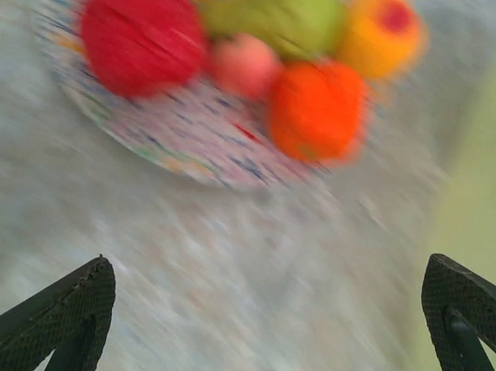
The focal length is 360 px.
### Distance between end-effector fingertips and the orange fruit at pixel [316, 108]? Report lengths in centimeters. Roughly is fine. Write numbers in words.
Twelve centimetres

### How far are the gripper fingertips from the patterned plate at pixel [182, 145]? Report lengths in centimeters. Roughly is fine. Write numbers in words.
Fourteen centimetres

